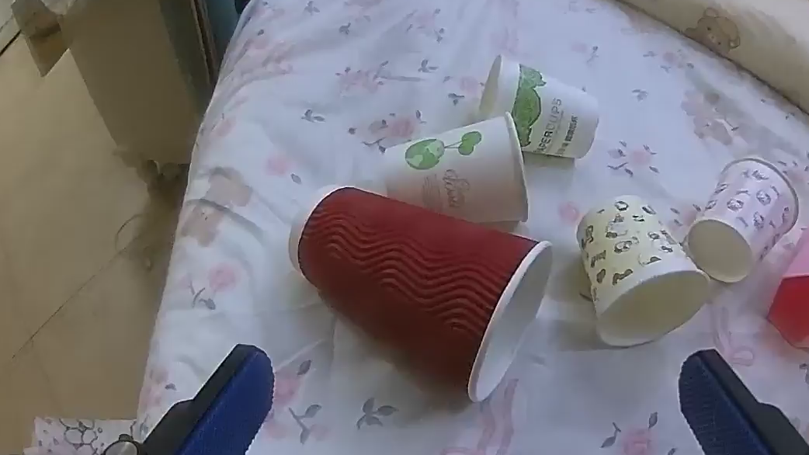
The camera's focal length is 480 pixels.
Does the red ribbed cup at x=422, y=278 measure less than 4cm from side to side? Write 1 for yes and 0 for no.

0

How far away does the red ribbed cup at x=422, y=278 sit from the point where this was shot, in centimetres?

It's about 20.9cm away.

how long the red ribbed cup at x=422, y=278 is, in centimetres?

Approximately 13.3cm.

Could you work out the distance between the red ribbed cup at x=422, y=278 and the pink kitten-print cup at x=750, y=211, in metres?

It's about 0.213m.

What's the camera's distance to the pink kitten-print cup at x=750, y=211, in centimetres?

27.4cm from the camera.

